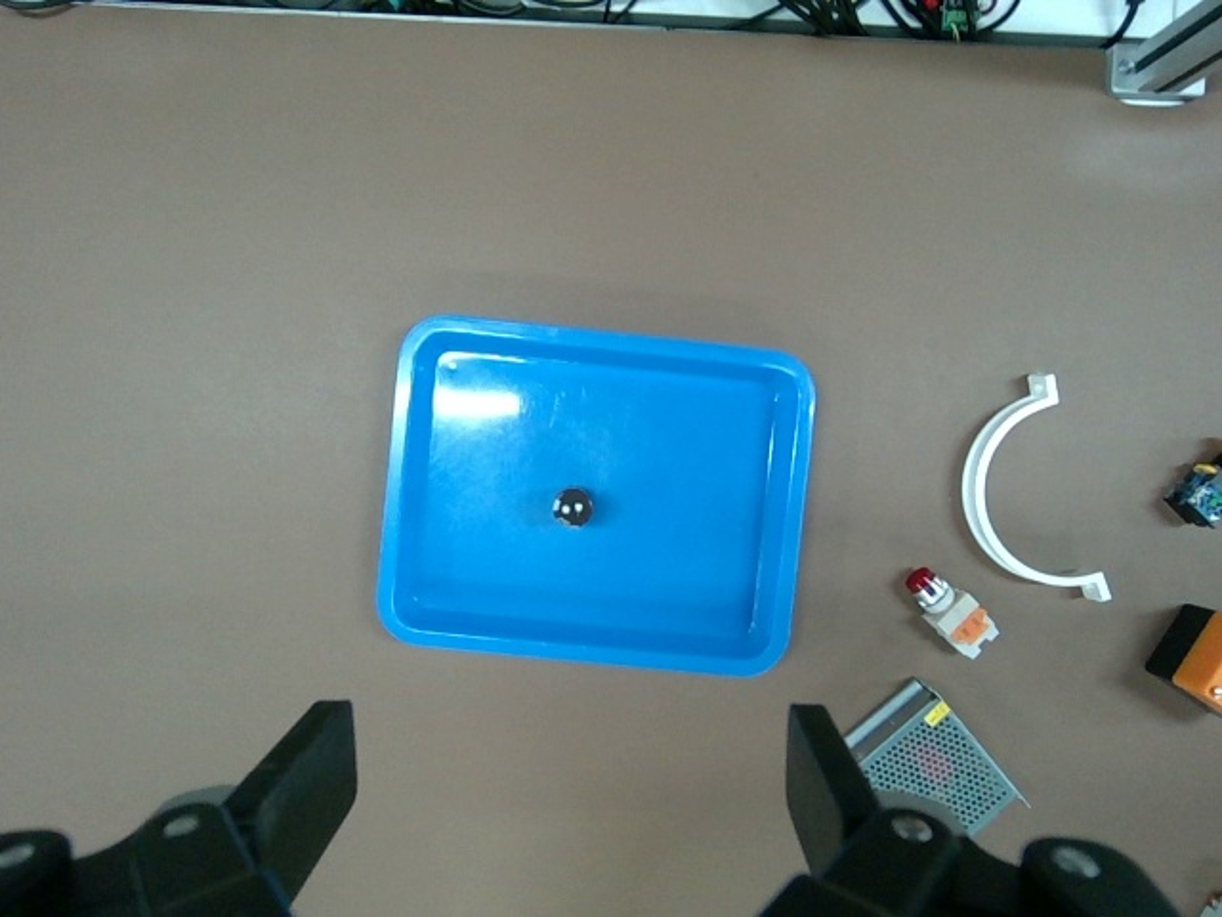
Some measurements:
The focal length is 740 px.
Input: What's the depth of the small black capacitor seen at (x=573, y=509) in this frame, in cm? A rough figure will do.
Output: 57 centimetres.
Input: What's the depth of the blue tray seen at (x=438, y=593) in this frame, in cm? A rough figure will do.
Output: 62 centimetres.
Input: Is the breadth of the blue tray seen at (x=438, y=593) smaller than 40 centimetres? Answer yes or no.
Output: Yes.
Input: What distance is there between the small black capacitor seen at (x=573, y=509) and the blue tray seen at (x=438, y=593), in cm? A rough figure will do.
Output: 15 centimetres.
